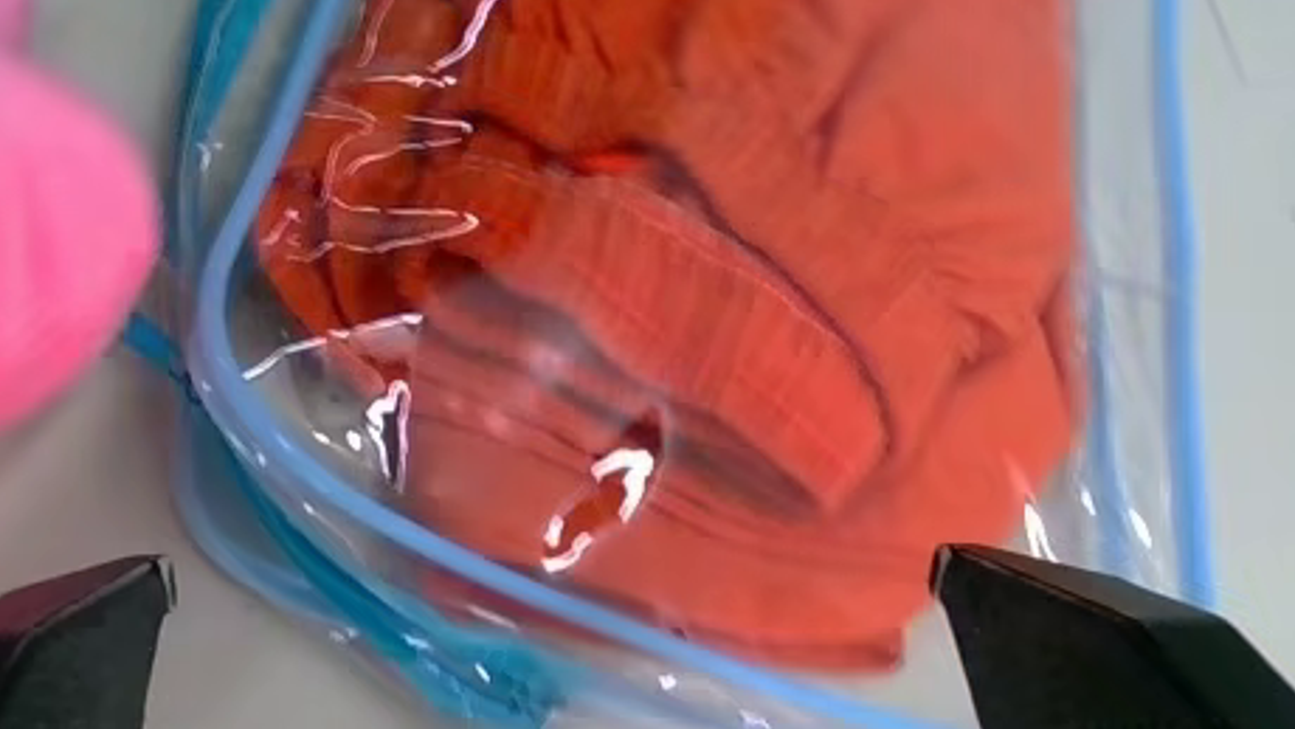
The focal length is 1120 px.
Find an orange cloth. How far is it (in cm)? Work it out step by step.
Location: (688, 119)
Edge pixels: (341, 55), (1067, 354)
Apparent size = √((1067 - 341)² + (354 - 55)²) = 785 px
Actual size ≈ 14.8 cm
Depth = focal length × actual size / apparent size = 1120 × 14.8 / 785 = 21.1 cm
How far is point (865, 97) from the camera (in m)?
0.212
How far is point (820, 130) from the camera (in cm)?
20.6
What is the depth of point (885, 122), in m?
0.212
